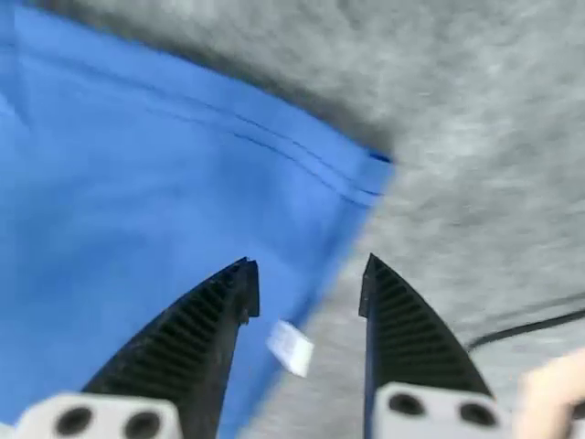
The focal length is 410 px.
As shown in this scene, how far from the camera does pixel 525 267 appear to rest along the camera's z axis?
171 millimetres

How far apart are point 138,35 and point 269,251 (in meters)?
0.092

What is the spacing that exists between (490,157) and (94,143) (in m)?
0.144

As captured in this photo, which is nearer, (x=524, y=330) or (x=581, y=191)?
(x=581, y=191)

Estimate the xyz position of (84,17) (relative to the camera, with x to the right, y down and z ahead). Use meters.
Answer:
(-0.065, -0.063, 0.133)

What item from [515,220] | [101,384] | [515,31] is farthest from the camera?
[515,220]

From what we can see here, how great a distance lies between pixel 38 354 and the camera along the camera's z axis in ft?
0.676

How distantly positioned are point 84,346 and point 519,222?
0.664 ft

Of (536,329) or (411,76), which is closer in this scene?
(411,76)

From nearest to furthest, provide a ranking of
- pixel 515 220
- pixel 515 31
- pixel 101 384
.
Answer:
pixel 101 384 → pixel 515 31 → pixel 515 220

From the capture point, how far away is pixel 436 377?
0.272 ft

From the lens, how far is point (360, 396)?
211mm

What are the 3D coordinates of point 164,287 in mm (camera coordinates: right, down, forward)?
(-54, 33, 184)

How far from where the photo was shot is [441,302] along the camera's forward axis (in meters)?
0.182

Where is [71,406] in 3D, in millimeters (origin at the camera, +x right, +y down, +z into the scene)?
(-38, 34, 73)

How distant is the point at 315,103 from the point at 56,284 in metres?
0.139

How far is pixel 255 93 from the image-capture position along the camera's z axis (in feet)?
0.467

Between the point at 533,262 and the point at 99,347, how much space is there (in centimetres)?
20.0

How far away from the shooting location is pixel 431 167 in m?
0.152

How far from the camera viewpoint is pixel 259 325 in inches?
7.57

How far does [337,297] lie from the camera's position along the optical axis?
0.600ft

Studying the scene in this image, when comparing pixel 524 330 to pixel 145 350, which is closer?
pixel 145 350
